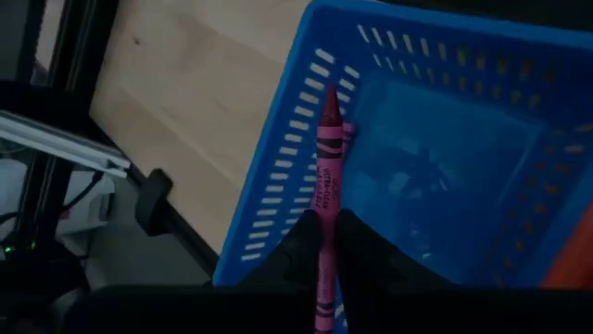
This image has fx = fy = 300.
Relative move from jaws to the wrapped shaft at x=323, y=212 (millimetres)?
3 mm left, 9 mm up, 11 mm back
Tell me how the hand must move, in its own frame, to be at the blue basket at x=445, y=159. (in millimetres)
62 mm right, 7 mm up, 46 mm forward
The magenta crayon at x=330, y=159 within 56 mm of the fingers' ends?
yes
